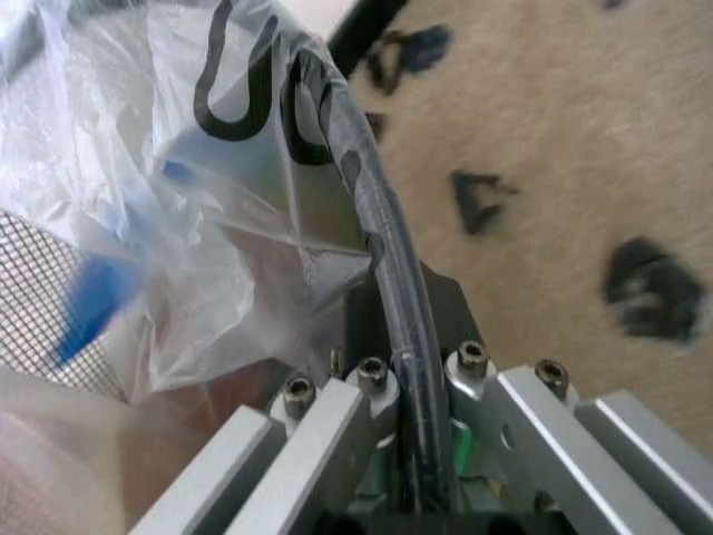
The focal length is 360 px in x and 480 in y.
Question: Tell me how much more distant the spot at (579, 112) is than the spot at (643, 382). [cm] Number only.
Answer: 7.3

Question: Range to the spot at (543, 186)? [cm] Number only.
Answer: 33.4

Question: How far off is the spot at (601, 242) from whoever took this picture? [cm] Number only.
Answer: 29.0

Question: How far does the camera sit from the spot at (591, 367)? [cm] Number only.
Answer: 27.5

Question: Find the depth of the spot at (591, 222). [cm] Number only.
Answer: 29.9

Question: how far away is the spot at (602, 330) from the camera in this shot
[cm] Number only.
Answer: 27.6

